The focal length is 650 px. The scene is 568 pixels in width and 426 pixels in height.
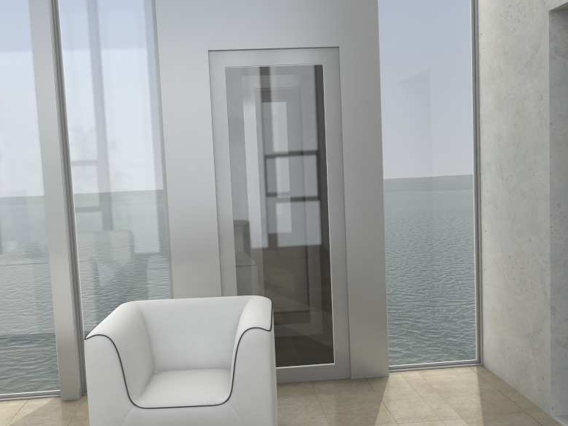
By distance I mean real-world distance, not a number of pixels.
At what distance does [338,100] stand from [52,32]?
5.79ft

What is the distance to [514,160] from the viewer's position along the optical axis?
3.75 metres

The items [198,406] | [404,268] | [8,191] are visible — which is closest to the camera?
[198,406]

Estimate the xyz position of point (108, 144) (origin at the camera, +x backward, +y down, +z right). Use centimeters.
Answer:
(-403, -42, -109)

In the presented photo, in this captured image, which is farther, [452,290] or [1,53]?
[452,290]

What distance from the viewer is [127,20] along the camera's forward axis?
3996mm

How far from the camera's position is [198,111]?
3.96 meters

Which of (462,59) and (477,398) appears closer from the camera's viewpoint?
(477,398)

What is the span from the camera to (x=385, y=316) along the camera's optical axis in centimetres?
416

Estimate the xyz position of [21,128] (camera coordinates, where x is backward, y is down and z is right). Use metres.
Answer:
(-3.97, -0.51, -1.60)

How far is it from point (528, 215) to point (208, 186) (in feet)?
6.12

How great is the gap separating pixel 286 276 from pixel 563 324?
1624mm

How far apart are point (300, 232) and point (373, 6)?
145 centimetres

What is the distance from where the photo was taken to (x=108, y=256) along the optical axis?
4.08 meters

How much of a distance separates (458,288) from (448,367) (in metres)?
0.53

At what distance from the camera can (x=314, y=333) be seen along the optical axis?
4157 mm

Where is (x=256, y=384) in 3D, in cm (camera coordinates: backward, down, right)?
(-280, 74, -12)

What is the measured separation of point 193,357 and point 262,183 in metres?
1.24

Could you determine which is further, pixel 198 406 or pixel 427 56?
pixel 427 56

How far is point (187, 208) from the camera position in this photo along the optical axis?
13.1 feet

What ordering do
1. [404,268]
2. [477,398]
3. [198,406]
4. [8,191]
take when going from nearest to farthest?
[198,406]
[477,398]
[8,191]
[404,268]

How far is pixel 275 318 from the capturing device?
413 cm

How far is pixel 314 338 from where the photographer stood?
4160 mm
